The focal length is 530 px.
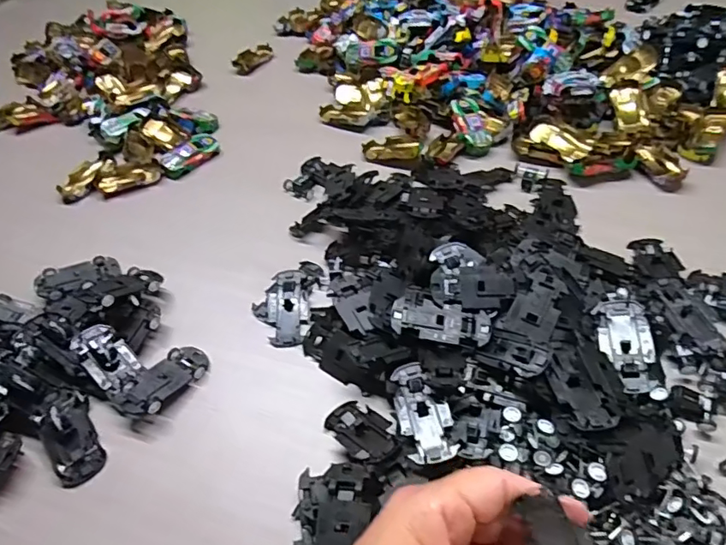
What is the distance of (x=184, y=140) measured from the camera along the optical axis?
56.4 cm

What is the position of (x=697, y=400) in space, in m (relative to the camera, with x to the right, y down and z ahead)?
(0.207, 0.079, 0.329)

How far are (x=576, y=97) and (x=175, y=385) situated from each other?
455 mm

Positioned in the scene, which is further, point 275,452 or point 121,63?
point 121,63

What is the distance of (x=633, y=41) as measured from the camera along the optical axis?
0.57 metres

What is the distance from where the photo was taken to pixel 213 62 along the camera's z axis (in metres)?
0.70

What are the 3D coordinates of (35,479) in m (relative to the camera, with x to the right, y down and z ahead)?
(-0.209, 0.132, 0.339)

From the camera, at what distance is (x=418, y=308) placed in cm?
35.7

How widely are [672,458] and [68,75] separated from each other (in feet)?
2.41

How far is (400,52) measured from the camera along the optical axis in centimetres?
60.4

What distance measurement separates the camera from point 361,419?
1.095 feet

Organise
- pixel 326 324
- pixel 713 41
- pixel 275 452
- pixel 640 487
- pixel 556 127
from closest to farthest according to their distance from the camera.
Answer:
pixel 640 487, pixel 275 452, pixel 326 324, pixel 556 127, pixel 713 41

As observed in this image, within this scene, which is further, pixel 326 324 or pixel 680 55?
pixel 680 55

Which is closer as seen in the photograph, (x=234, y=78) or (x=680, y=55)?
(x=680, y=55)

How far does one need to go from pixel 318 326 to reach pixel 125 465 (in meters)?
0.15

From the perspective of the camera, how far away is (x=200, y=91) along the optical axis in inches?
26.06

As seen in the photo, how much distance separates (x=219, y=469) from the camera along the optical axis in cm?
33.5

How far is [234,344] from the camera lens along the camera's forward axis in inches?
15.65

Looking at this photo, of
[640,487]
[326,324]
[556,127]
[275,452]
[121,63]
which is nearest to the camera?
[640,487]

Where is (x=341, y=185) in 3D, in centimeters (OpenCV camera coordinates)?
(-2.0, -8.1, 49.6)

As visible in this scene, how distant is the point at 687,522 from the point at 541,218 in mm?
249

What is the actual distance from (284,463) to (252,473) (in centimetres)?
2.0

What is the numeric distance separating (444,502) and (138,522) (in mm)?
201
